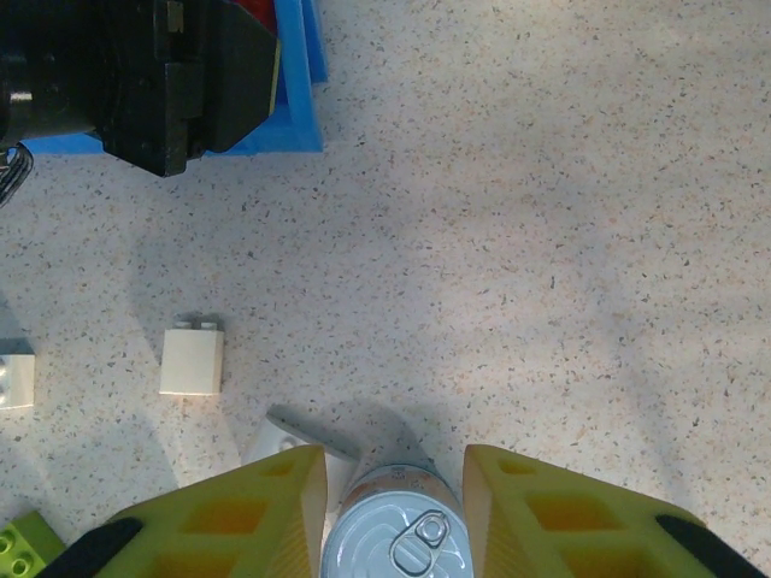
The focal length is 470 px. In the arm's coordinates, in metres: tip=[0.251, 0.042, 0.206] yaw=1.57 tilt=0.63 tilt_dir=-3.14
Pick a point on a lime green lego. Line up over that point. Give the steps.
Lime green lego: at (30, 544)
Where the gripper would land: (395, 406)
Error right in the image ≈ -0.205 m
Error up in the image ≈ -0.073 m
Image right, in the arm's axes = (cos(yaw), sin(yaw)) = (cos(1.57), sin(1.57)) = (0.001, 1.000)
Image up, in the arm's axes = (-sin(yaw), cos(yaw)) = (-1.000, 0.001)
Move = error right * image right + error up * image up = -0.205 * (0.001, 1.000) + (-0.073) * (-1.000, 0.001) = (0.073, -0.205) m
New position = tip + move = (0.251, 0.042) + (0.073, -0.205) = (0.324, -0.163) m
Distance to move = sqrt(0.073^2 + (-0.205)^2) = 0.218 m
Lined up to begin with (within 0.02 m)? 0.218 >= 0.02, so no
